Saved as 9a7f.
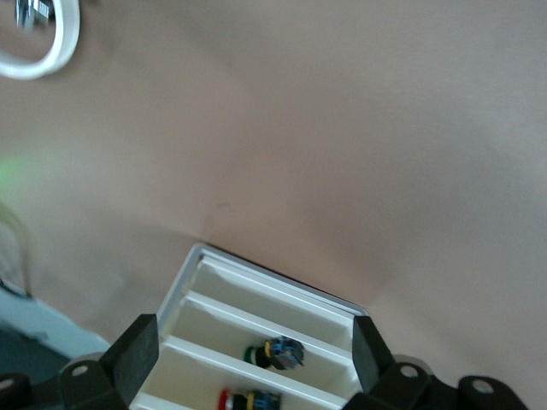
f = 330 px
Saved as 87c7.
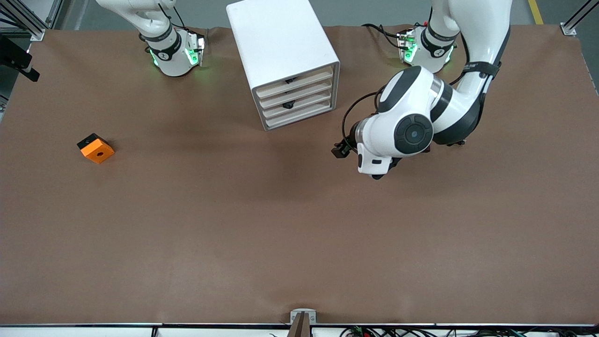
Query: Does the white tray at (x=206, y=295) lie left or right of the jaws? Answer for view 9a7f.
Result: Left, no doubt.
